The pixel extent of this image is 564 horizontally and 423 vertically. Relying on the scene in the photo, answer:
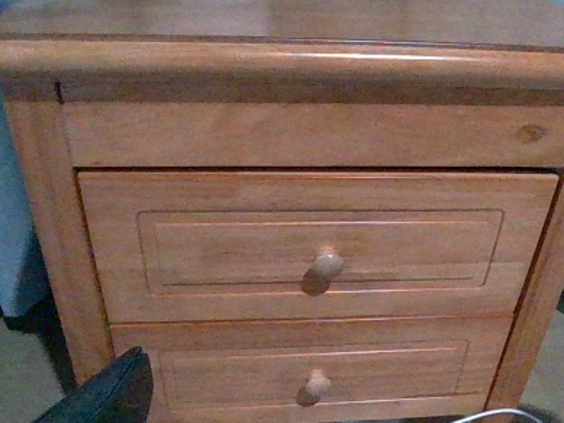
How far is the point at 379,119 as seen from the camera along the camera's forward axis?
0.40 metres

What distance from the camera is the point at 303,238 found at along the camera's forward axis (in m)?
0.45

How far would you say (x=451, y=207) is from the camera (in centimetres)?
43.9

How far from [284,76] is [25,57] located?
0.15m

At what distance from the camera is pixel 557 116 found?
1.330 feet

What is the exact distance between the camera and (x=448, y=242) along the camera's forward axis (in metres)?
0.46

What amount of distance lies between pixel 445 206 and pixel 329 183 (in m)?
0.09

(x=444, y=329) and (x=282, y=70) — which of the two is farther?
(x=444, y=329)

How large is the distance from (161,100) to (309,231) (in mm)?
142

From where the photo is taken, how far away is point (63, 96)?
1.262ft

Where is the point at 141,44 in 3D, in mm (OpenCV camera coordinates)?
(-82, -97, 357)

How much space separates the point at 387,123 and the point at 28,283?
63.0 centimetres

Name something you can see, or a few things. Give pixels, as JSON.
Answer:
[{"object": "nightstand", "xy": [299, 19]}]

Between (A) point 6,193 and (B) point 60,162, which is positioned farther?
(A) point 6,193

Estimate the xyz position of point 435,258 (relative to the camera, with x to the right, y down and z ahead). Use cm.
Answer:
(12.5, 3.8, 46.3)

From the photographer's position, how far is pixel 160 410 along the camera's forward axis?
1.760 feet

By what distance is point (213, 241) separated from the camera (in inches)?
17.44
